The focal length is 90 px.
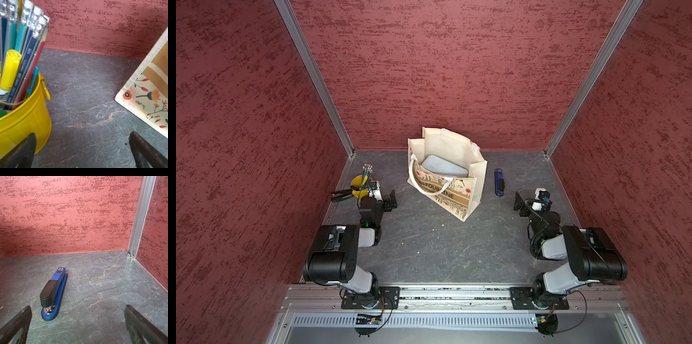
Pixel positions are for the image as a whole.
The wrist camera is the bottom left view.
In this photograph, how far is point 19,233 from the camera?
0.444 meters

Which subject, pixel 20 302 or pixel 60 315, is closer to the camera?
pixel 60 315

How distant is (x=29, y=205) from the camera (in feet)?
1.276

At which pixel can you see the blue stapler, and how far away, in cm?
(54, 292), 22.0 cm

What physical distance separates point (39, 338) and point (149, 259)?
45.8cm

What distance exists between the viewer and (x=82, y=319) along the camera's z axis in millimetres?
218

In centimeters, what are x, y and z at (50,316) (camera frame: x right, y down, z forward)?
(-7.8, 12.1, 21.4)

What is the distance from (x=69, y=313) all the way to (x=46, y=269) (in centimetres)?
20.5

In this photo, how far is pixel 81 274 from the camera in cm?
34.9

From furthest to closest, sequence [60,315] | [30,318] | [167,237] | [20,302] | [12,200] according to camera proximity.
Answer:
[12,200] > [167,237] > [20,302] > [60,315] > [30,318]

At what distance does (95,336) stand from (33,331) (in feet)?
0.431

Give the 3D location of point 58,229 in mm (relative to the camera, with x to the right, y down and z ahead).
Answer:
(-126, -139, 449)

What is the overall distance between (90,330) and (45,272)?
0.814 feet

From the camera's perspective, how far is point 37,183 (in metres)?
0.355

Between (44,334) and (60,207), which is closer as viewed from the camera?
(44,334)

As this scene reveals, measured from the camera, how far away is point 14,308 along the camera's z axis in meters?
0.237

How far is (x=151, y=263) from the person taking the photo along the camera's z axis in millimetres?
410

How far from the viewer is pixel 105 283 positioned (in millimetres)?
312
